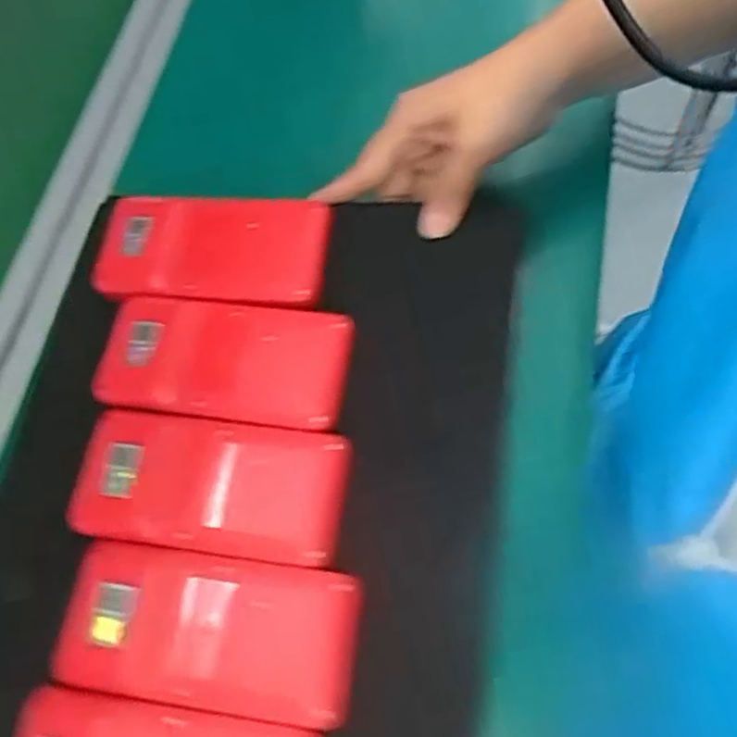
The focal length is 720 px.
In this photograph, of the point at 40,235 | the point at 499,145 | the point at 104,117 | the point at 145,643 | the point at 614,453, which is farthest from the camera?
the point at 104,117

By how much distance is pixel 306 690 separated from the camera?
298mm

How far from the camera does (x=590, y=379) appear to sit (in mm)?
415

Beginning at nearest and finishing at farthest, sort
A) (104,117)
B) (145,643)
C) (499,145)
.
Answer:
(145,643) < (499,145) < (104,117)

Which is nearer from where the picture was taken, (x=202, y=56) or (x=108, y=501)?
(x=108, y=501)

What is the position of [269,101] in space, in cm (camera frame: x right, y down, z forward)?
(-8.1, -21.9, 59.1)

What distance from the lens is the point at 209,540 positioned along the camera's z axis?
0.33 meters

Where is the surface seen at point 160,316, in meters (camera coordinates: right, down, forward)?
(-0.107, -0.027, 0.373)

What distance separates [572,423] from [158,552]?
0.24 metres

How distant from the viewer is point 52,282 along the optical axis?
42.7 centimetres

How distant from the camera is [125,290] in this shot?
0.39 meters

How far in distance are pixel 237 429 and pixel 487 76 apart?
0.21 meters

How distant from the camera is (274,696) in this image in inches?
11.74

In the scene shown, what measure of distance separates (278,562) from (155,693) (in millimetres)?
72

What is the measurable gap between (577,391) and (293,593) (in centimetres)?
20.4

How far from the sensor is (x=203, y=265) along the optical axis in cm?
38.3

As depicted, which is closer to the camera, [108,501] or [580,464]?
[108,501]

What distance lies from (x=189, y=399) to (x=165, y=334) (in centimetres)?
3.8

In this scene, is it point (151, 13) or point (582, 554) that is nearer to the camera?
point (582, 554)

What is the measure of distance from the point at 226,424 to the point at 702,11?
32.1 centimetres

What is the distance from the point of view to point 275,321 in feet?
1.21

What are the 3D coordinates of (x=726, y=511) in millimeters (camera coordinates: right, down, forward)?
(111, 44, 223)

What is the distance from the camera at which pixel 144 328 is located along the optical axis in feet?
1.21
